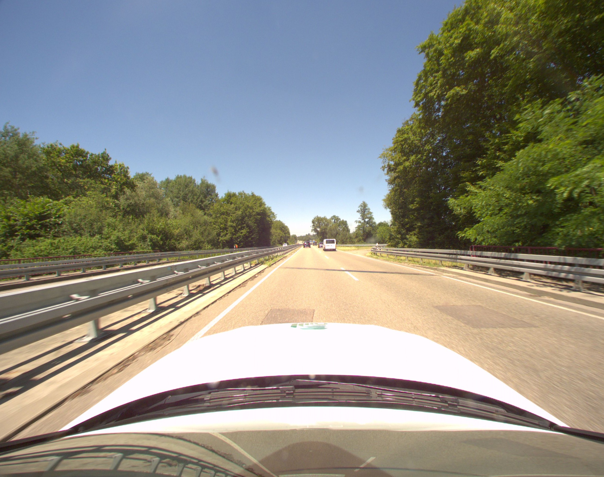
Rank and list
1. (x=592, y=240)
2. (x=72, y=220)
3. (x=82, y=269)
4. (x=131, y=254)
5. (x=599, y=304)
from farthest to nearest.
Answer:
(x=72, y=220) → (x=131, y=254) → (x=82, y=269) → (x=592, y=240) → (x=599, y=304)

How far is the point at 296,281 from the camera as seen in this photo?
344 inches

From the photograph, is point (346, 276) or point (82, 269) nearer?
point (346, 276)

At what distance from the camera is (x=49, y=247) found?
16236 millimetres

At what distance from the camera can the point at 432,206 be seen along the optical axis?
55.2 ft

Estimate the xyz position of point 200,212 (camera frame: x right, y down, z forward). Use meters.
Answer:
(-24.60, -5.79, 52.75)

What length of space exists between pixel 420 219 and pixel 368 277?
11.8m

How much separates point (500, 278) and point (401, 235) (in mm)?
13397

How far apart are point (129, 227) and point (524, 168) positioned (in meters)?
32.8

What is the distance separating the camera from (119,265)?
60.6ft

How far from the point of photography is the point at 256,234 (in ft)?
202

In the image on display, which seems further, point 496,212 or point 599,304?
point 496,212

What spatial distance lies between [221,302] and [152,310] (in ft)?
4.79

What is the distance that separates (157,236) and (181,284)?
24.7 m

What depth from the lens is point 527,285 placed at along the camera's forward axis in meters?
6.50

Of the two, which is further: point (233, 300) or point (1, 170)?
point (1, 170)

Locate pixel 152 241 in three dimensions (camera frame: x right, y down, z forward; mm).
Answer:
(-16547, 430, 24312)

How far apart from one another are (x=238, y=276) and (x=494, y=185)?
10130mm

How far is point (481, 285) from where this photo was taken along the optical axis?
734 cm

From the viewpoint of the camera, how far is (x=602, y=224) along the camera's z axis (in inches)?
231

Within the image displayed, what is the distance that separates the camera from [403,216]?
2018cm

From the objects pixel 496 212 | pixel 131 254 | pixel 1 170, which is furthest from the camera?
pixel 1 170

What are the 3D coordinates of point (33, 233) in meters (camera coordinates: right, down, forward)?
(-22.86, -0.26, 18.95)
